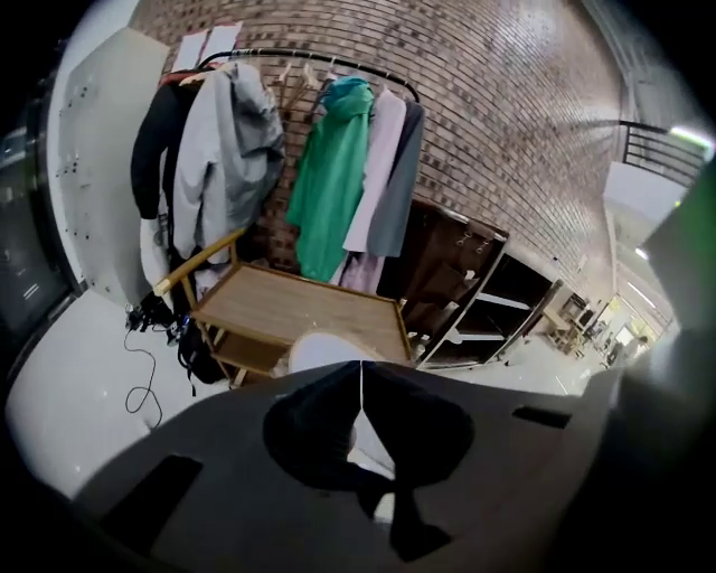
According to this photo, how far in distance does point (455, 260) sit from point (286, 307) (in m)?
0.637

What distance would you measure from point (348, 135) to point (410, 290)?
59.4 cm

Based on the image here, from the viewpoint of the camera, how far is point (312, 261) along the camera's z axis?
60.1cm

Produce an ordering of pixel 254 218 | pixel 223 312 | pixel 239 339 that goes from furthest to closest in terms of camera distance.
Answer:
pixel 254 218, pixel 239 339, pixel 223 312

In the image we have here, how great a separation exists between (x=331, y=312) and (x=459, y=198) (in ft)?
3.419

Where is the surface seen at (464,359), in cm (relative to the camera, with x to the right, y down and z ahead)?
(85.1, 60.8, 116.3)

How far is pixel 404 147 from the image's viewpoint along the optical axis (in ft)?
1.382

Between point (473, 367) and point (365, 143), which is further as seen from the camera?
point (473, 367)

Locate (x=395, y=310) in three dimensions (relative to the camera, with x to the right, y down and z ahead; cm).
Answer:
(14.3, 10.3, 65.0)

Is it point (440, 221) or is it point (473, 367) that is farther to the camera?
point (473, 367)

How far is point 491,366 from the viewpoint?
4.628ft

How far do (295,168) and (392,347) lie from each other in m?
0.938

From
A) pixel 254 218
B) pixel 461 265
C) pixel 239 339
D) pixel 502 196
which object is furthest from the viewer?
pixel 502 196

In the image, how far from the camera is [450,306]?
71.2cm

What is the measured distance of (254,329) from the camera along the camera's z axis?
0.403 metres

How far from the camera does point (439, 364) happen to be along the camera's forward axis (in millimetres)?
1064

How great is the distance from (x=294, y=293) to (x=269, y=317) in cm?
13.5

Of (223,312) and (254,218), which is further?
(254,218)

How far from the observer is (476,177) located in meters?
0.842

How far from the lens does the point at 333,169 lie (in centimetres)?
44.7

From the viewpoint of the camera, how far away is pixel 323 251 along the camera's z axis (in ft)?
1.903

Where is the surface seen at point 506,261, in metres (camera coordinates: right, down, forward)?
(1.194, -0.188, 1.110)

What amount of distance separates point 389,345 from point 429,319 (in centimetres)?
35.1
